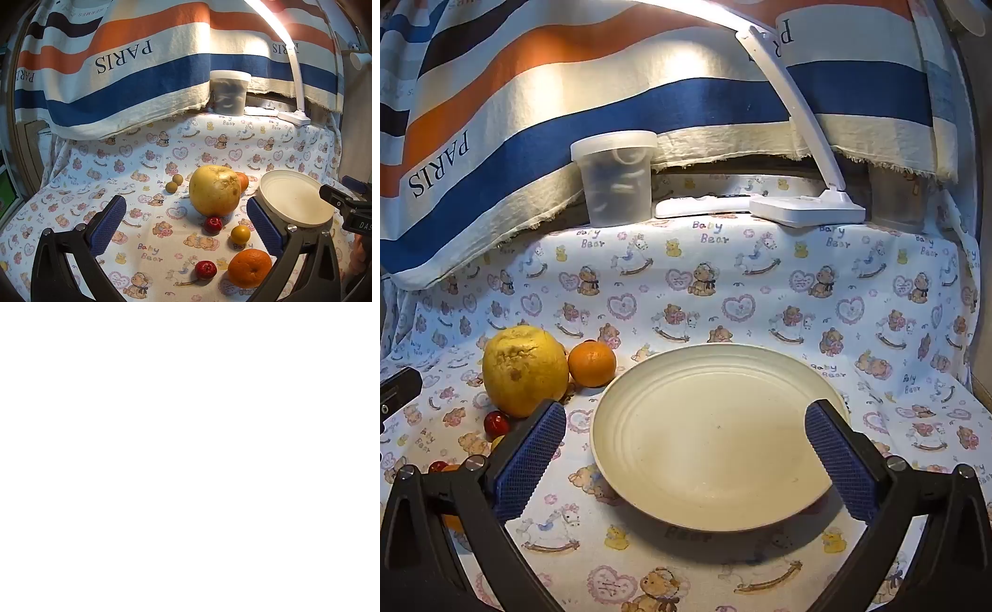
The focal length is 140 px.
- For my depth test, please say which of the small yellow fruit seen at <240, 234> and the red fruit seen at <213, 224> is the farther object.
- The red fruit
- For my depth test, please say which of the large orange seen at <249, 267> and the big yellow pomelo seen at <214, 190> is the farther object.
- The big yellow pomelo
- For my depth test, please say which of the spot at pixel <272, 63> and the spot at pixel <67, 107> is the farther object.
- The spot at pixel <272, 63>
- For my depth test, please say which of the bear-printed cloth seen at <93, 167> and the spot at pixel <230, 187> is the farther object.
- The bear-printed cloth seen at <93, 167>
